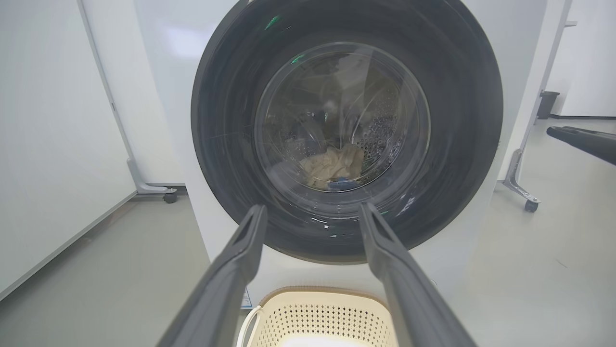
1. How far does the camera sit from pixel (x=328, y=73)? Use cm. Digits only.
38.8
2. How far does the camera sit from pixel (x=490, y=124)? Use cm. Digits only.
32.6
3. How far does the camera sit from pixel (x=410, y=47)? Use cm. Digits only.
34.2
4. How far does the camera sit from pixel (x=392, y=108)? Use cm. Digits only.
40.7
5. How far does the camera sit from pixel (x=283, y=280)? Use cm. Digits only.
52.9
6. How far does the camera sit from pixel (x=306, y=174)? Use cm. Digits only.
46.8
